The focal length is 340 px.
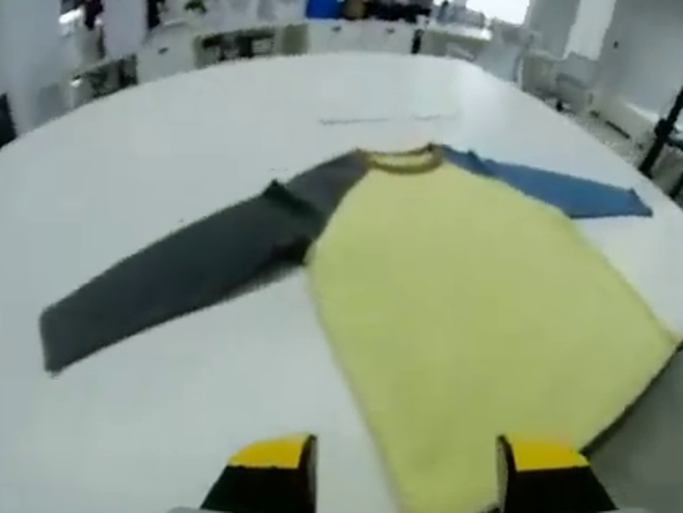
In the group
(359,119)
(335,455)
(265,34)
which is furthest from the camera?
(265,34)

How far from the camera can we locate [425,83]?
81.7cm

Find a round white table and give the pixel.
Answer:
(83, 414)

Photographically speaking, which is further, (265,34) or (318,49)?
(265,34)

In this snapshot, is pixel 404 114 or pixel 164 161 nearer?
pixel 164 161

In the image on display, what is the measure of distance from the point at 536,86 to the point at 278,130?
3.606 m

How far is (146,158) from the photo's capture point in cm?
48.6

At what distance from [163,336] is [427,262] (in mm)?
254

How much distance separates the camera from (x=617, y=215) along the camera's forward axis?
17.11 inches

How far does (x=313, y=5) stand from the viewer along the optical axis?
2.007m

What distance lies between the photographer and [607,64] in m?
3.285

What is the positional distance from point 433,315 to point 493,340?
56mm

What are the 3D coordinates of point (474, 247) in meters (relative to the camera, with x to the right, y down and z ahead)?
(0.140, -0.011, 0.347)

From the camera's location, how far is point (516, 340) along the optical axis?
10.40 inches

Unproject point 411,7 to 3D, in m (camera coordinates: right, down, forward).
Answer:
(0.444, -2.038, 2.221)

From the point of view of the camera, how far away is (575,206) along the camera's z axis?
42.9 centimetres

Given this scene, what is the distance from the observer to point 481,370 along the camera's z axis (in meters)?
0.243

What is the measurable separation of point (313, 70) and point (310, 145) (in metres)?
0.484
